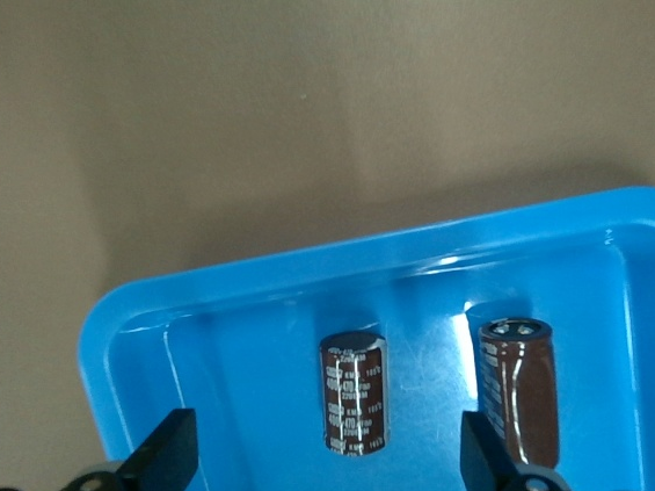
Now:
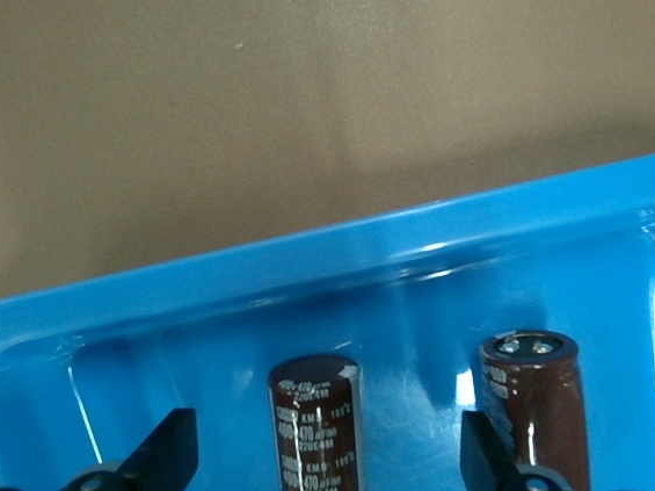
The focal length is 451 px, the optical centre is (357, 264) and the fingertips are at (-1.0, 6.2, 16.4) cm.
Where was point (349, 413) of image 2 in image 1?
[379, 373]
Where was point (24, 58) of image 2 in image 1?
[144, 103]
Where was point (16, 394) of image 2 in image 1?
[131, 351]
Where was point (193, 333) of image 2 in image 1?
[261, 310]
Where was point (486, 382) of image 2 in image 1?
[482, 355]
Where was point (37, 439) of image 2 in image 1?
[144, 385]
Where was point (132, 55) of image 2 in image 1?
[224, 101]
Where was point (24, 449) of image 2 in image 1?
[136, 392]
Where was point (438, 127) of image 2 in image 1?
[452, 160]
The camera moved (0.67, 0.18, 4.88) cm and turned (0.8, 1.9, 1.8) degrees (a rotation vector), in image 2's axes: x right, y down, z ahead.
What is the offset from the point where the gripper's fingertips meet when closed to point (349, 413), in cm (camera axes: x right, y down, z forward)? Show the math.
In image 1: (379, 373)
Lens distortion: small
Corrected for the turn = (379, 373) rotated by (-0.8, -1.9, -1.8) degrees = (368, 379)
Shift in y = 379 - 413 = -34 px
Pixels from centre = 379 - 264 = 115 px
Depth = (focal length × move down - pixels from centre × move ahead) / shift = (451 × 0.18 - 115 × 4.88) / (-34) = (81.18 - 561.2) / (-34) = -480.02 / (-34) = 14.1 cm
Right of the camera = (x - centre x) × depth / focal length = (349 - 357) × 14.1 / 451 = -0.3 cm
Down from the camera = (y - centre y) × depth / focal length = (413 - 264) × 14.1 / 451 = 4.7 cm
From the fingertips = (right, down, depth) - fingertips = (-0.3, 4.7, 14.1) - (-1.0, 6.2, 16.4) = (0.7, -1.5, -2.3) cm
Would closing now pinch that exact spot? maybe
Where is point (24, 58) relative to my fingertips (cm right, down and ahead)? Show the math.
In image 1: (144, 103)
Lens distortion: small
Corrected for the turn = (144, 103) rotated by (-0.8, -1.9, -1.8) degrees = (122, 115)
Shift in x = 122 - 24 = 98 px
Pixels from centre = 122 - 357 = -235 px
Depth = (focal length × move right - pixels from centre × move ahead) / shift = (451 × 0.67 - (-235) × 4.88) / 98 = (302.17 - (-1146.8)) / 98 = 1448.97 / 98 = 14.8 cm
Right of the camera = (x - centre x) × depth / focal length = (24 - 357) × 14.8 / 451 = -10.9 cm
Down from the camera = (y - centre y) × depth / focal length = (58 - 264) × 14.8 / 451 = -6.8 cm
From the fingertips = (right, down, depth) - fingertips = (-10.9, -6.8, 14.8) - (-1.0, 6.2, 16.4) = (-9.9, -13.0, -1.6) cm
Would closing now pinch that exact spot? no
